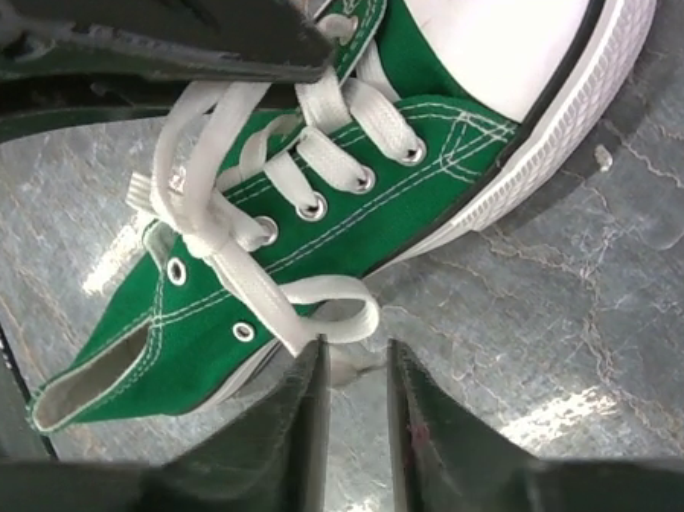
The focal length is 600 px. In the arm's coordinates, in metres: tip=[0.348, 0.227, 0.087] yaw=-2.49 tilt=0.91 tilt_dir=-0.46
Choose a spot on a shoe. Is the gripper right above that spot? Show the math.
Shoe: pixel (488, 29)
Going straight down, the gripper lands at: (464, 316)
Gap right in the picture ≈ 0.024 m
Gap up in the picture ≈ 0.084 m
Picture right, in the arm's axes = (cos(yaw), sin(yaw)) = (cos(-2.49), sin(-2.49)) = (-0.795, -0.606)
Picture up, in the arm's axes = (-sin(yaw), cos(yaw)) = (0.606, -0.795)
Move = gap right × picture right + gap up × picture up = 0.024 × (-0.795, -0.606) + 0.084 × (0.606, -0.795) = (0.032, -0.081) m
New position = tip + move = (0.348, 0.227) + (0.032, -0.081) = (0.380, 0.146) m
Length of the move = √(0.032² + (-0.081)²) = 0.087 m
Lined up (within 0.02 m)? 0.087 ≥ 0.02, so no
